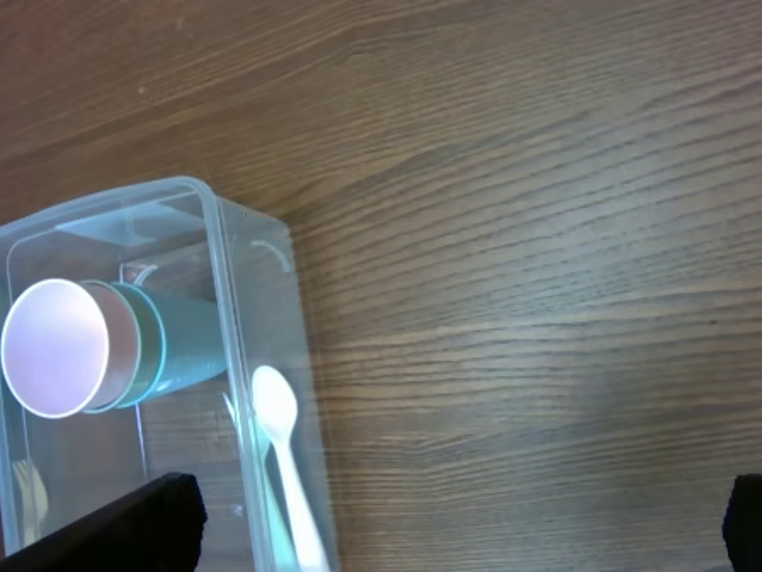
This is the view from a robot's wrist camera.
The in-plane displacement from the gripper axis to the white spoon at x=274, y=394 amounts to 0.134 m left and 0.156 m down.
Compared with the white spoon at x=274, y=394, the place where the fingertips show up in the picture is lower.
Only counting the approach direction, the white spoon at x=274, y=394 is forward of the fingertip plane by 0.267 m.
